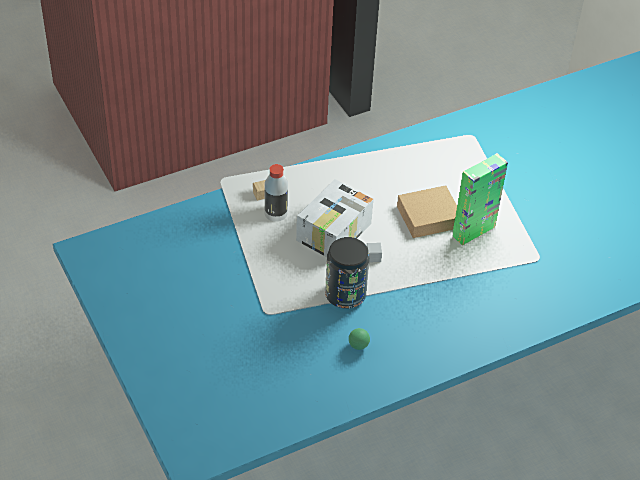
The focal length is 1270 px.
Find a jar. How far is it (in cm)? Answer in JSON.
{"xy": [347, 272], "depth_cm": 249.3}
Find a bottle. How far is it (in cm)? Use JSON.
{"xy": [276, 194], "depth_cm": 267.9}
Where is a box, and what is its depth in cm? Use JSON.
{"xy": [479, 198], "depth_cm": 262.7}
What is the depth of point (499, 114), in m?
3.01
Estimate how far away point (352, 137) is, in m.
3.99
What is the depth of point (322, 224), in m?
2.63
